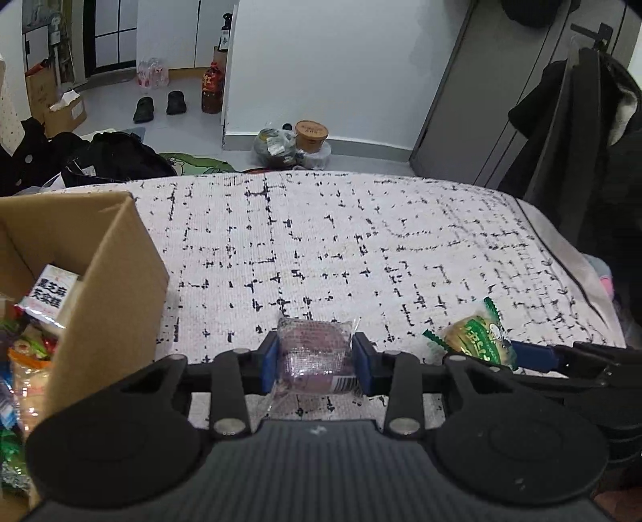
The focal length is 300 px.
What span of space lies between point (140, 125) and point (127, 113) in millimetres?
249

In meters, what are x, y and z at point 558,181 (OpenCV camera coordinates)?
(0.392, -0.140, 0.352)

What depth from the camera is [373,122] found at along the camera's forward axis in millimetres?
1261

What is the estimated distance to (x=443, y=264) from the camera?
0.282 m

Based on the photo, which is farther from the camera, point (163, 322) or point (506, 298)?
point (506, 298)

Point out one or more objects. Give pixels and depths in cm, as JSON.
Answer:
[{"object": "grey door", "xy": [473, 88], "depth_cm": 94.5}, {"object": "large oil bottle", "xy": [211, 89], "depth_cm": 129.1}, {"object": "purple-wrapped cake", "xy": [311, 353], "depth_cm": 13.0}, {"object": "cardboard box", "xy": [100, 281], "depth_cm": 11.1}]

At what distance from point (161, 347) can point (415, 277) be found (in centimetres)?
22.2

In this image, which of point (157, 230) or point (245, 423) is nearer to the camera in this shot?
point (245, 423)

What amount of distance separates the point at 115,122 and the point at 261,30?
1027 millimetres

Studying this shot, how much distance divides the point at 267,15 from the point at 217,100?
0.660 metres

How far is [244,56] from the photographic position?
2.980 feet

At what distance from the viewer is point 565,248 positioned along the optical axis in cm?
32.4

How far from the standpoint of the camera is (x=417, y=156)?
139.9 cm

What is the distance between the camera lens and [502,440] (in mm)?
47

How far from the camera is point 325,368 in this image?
126 mm

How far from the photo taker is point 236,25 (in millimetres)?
794

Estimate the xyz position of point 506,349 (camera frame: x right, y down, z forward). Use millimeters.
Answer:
(134, 58, 174)
